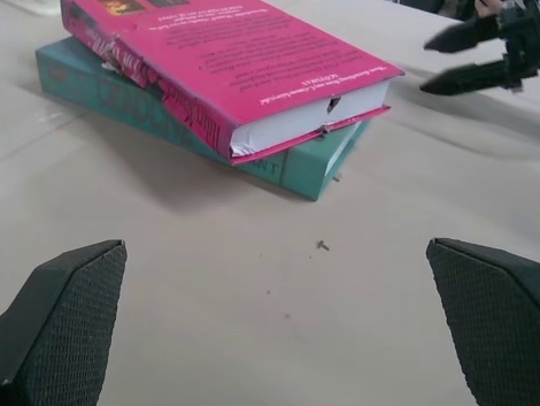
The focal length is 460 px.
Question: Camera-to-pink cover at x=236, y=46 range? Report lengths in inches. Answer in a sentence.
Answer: In this image, the depth of the pink cover at x=236, y=46 is roughly 12.8 in.

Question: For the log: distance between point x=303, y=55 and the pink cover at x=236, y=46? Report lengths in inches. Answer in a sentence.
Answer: Taking depth into account, point x=303, y=55 and the pink cover at x=236, y=46 are 1.9 in apart.

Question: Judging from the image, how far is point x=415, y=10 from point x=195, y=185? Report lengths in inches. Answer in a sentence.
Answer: The actual distance between point x=415, y=10 and point x=195, y=185 is close to 22.2 in.

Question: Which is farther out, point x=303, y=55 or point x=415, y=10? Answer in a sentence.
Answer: Between point x=303, y=55 and point x=415, y=10, the object deeper in the scene is point x=415, y=10.

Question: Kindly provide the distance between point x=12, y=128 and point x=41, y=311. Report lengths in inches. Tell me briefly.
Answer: From point x=12, y=128 to point x=41, y=311 it is 10.9 in.

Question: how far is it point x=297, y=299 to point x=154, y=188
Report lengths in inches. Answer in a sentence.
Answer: In the real scene, point x=297, y=299 and point x=154, y=188 are separated by 4.3 in, point to point.

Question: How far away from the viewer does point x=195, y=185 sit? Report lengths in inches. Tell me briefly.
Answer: The distance from the camera to point x=195, y=185 is 11.0 in.

